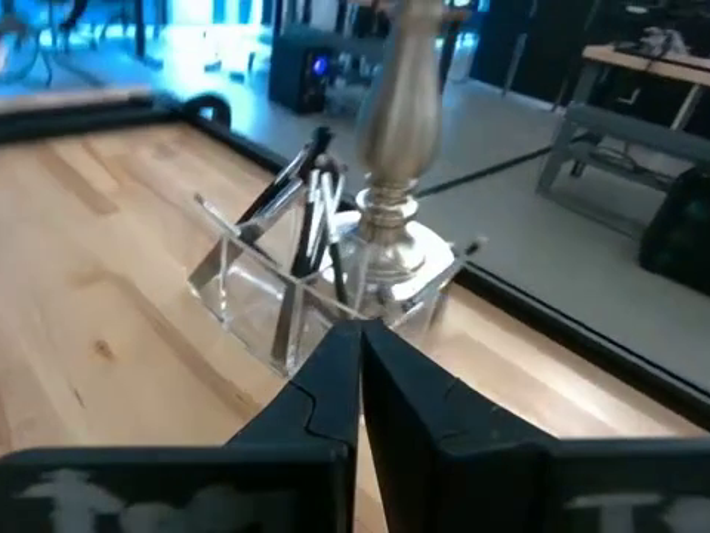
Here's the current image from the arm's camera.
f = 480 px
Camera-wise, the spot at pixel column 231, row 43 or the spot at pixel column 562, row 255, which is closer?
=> spot at pixel column 562, row 255
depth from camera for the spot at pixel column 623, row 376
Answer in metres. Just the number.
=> 0.37
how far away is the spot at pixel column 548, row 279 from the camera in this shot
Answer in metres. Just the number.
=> 2.15
